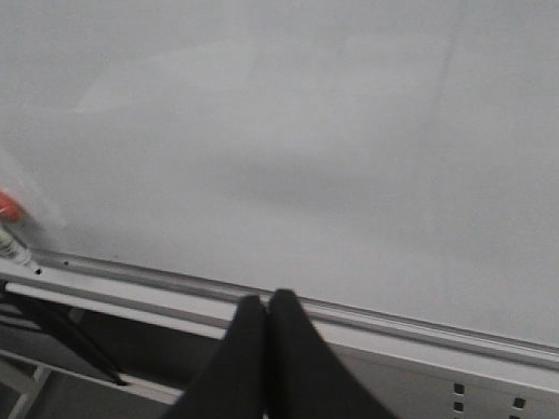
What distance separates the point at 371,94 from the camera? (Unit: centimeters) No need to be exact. ~20 cm
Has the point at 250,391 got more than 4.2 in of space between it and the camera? no
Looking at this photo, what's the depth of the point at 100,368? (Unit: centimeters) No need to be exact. ~75 cm
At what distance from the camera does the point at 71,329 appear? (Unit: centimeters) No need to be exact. ~66 cm
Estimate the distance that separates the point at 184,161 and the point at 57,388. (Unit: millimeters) ~1316 mm
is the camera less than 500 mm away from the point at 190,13 yes
